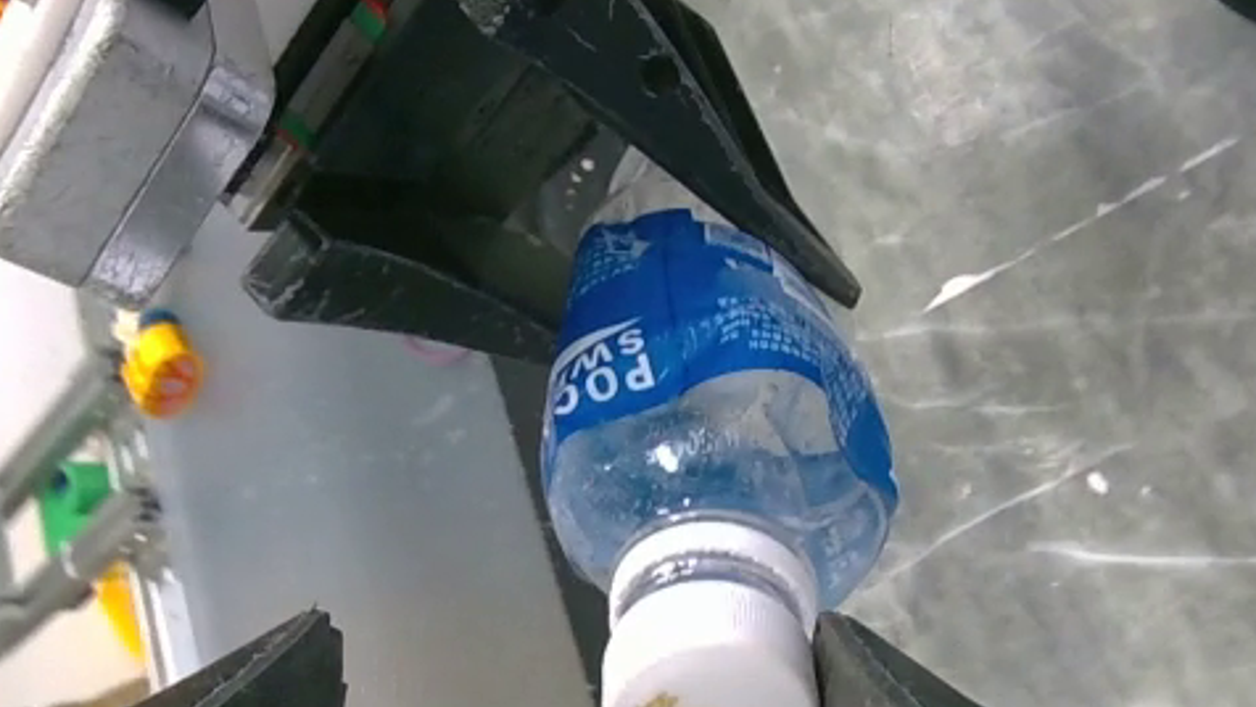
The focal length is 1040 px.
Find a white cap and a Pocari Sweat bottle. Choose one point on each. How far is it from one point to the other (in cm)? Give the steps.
White cap: pixel (708, 700), depth ≈ 13.6 cm
Pocari Sweat bottle: pixel (719, 449), depth ≈ 16.6 cm
Gap in the image plane ≈ 3.5 cm
Depth gap = 16.6 - 13.6 = 3.0 cm
Straight-line distance = √(gap in the image plane² + depth gap²) = √(3.5² + 3.0²) = 4.6 cm
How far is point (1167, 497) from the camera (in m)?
0.34
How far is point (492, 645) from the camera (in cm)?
55.2
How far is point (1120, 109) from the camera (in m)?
0.34
